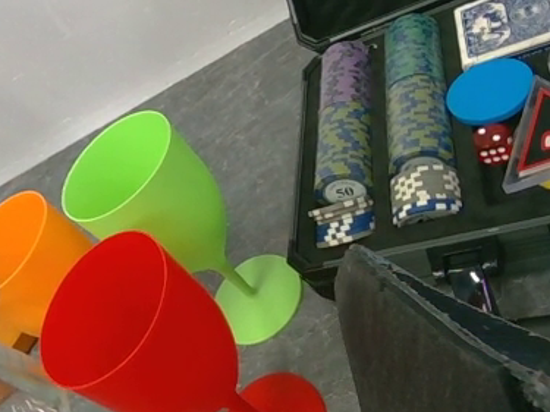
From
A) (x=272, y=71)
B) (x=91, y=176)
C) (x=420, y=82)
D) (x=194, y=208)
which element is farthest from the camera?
(x=272, y=71)

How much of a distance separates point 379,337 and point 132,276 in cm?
22.7

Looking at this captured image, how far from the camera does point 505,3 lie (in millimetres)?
444

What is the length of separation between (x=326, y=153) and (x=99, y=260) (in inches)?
6.99

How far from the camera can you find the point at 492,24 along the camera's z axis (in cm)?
43.8

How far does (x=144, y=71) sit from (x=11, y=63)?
16.2 cm

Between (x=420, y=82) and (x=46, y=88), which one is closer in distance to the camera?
(x=420, y=82)

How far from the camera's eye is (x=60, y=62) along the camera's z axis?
2.387 feet

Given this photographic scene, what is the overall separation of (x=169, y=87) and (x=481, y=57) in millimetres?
400

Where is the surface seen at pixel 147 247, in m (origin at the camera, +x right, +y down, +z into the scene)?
(-0.065, 0.021, 0.314)

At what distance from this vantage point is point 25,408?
1.075 feet

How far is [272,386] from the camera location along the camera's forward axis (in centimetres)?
42.5

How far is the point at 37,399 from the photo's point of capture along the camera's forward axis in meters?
0.337

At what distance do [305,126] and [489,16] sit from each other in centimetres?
14.1

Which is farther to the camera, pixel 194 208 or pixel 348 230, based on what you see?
pixel 348 230

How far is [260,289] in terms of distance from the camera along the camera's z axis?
47.7cm

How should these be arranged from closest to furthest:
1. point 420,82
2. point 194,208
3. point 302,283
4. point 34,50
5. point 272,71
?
point 194,208
point 420,82
point 302,283
point 272,71
point 34,50

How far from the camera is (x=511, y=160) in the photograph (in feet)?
1.230

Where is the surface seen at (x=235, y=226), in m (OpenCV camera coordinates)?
(-0.035, 0.017, 0.534)

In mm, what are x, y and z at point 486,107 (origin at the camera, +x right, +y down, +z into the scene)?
(123, -59, 400)

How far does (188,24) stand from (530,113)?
437mm

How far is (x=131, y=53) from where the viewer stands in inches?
28.74

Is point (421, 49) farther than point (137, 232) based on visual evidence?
Yes
